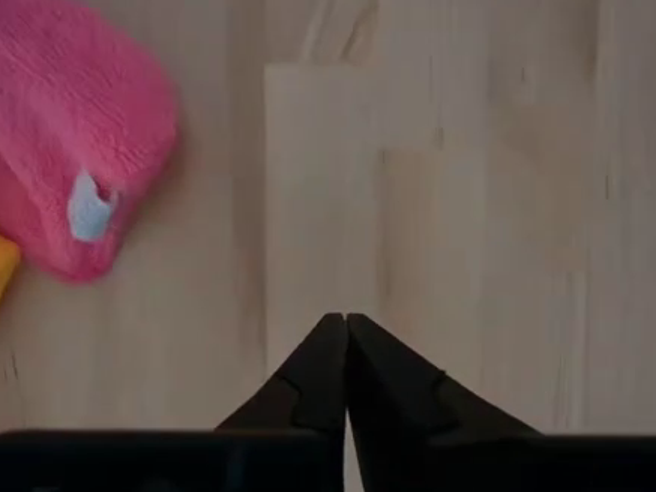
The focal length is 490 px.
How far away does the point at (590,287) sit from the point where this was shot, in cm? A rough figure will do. 21 cm
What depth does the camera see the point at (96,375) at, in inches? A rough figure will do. 8 in
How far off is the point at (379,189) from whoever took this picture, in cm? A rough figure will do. 20 cm
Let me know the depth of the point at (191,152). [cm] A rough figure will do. 20 cm
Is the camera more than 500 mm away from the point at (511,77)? No
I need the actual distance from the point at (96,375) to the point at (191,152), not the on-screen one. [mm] 101 mm
